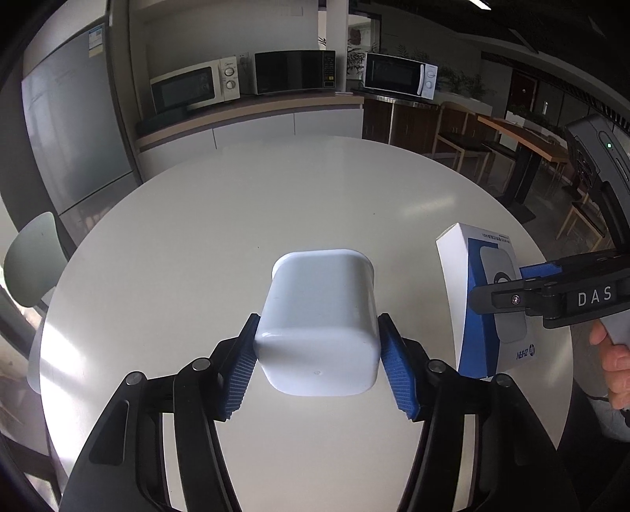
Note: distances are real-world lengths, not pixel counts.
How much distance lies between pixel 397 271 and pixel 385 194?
0.154 meters

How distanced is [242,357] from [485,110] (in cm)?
336.0

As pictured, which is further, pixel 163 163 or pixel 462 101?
pixel 462 101

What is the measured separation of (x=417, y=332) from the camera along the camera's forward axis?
188 millimetres

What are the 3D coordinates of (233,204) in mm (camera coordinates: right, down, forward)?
(-124, -82, 333)

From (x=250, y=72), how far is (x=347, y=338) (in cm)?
140.4

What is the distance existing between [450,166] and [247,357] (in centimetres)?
273.6

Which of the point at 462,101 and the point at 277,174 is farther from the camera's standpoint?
the point at 462,101

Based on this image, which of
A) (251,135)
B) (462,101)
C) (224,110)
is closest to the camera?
(224,110)

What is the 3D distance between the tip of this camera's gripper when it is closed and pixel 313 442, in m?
0.089

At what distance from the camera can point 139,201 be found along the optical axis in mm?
369

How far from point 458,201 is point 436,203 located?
0.163 feet

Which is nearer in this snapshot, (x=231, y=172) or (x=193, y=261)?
(x=193, y=261)

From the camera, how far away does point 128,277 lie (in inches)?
9.27

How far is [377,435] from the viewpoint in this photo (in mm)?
133

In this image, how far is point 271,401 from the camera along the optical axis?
0.500 feet

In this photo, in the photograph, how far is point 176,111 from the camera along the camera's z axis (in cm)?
82.6

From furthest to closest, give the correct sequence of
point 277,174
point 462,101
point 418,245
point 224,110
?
point 462,101 → point 224,110 → point 277,174 → point 418,245

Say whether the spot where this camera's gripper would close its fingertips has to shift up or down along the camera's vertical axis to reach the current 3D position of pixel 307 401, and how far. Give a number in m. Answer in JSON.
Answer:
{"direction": "down", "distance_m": 0.067}

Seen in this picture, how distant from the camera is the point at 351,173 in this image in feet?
1.290

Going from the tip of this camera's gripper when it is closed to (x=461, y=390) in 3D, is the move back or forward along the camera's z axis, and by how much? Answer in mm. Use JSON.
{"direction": "back", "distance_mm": 73}

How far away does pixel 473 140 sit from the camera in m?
1.736

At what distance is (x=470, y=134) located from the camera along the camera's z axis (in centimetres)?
214.6

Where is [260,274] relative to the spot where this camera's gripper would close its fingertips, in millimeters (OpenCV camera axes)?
(-58, -21, 109)

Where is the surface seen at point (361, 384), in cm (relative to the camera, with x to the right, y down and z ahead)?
(2.0, 5.9, 10.3)

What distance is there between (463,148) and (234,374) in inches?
83.73

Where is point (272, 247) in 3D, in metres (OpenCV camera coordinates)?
(-0.051, -0.015, 0.268)
